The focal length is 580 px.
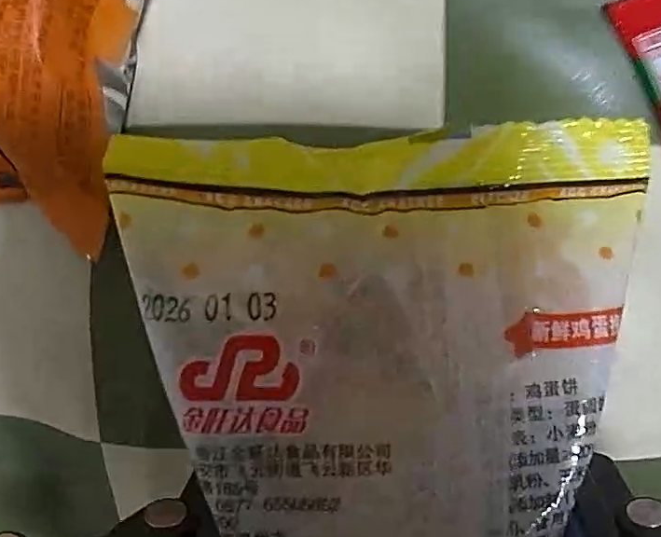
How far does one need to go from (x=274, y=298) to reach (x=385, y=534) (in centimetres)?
3.9

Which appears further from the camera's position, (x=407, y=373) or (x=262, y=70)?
(x=262, y=70)

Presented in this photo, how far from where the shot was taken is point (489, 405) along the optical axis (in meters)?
0.080

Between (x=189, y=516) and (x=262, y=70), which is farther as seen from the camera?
(x=262, y=70)

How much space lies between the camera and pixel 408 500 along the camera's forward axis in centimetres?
7.9

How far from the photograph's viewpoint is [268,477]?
0.079m

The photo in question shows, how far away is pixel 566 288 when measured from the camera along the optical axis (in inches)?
3.22

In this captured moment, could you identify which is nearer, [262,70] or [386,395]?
[386,395]

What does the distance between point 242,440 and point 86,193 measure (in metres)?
0.064

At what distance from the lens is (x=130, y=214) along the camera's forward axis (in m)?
0.086

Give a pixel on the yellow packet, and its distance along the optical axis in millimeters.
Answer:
(371, 330), 81 millimeters

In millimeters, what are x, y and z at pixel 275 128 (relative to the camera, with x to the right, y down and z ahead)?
(-11, -26, 106)

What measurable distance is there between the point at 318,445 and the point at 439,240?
1.36 inches

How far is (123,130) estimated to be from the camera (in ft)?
0.365

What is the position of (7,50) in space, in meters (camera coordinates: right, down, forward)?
(-0.069, -0.044, 0.100)

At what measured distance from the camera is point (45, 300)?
129mm

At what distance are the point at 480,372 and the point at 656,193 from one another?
55mm

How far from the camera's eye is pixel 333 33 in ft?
0.334
